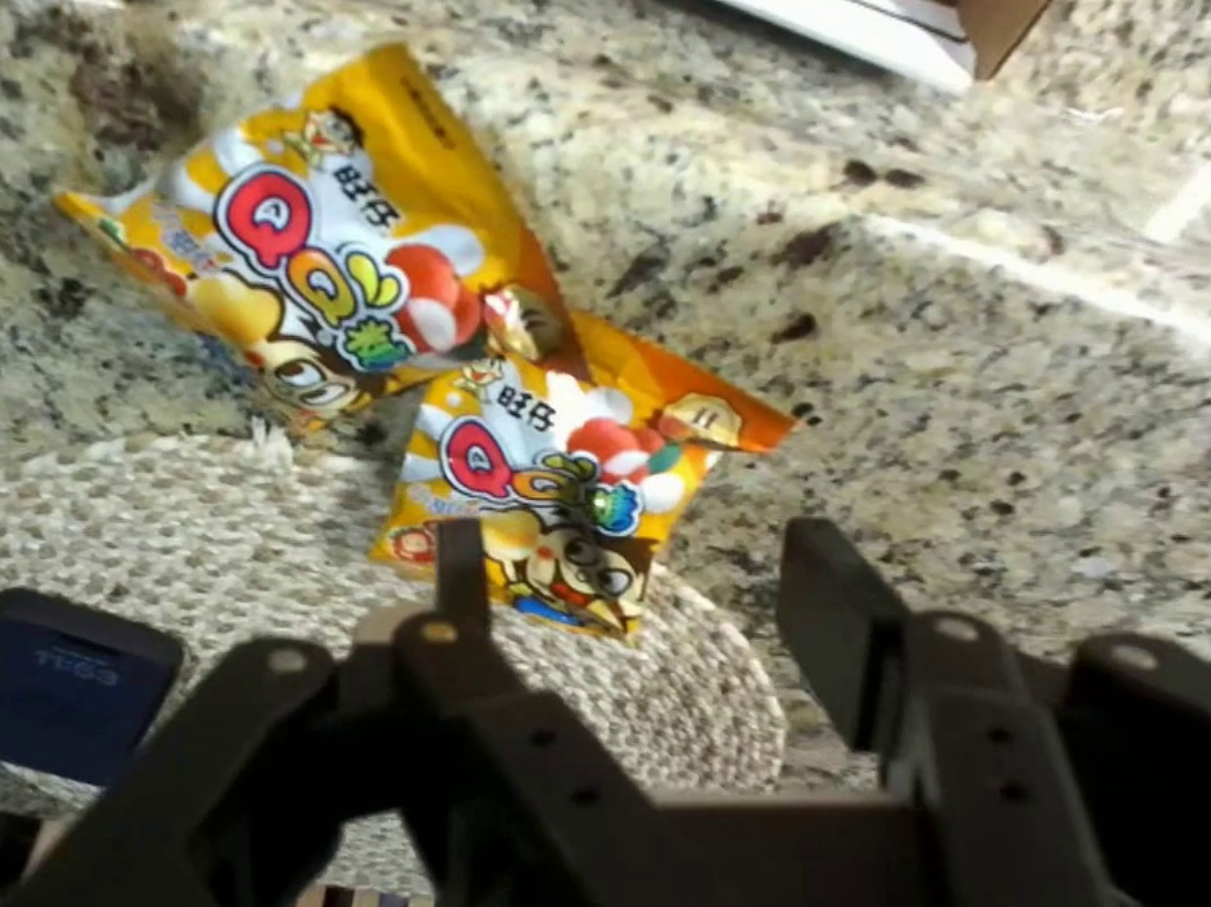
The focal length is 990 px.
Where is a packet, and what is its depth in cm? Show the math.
Position in the image: (327, 239)
Opposite edges: (249, 117), (377, 395)
Size in the image = sqrt((377 - 249)^2 + (395 - 117)^2) = 306 px
Actual size: about 7.2 cm
Distance = focal length * actual size / size in the image = 990 * 7.2 / 306 = 23.3 cm
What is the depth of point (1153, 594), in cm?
31.7
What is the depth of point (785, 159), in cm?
22.7
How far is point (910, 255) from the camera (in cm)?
23.2
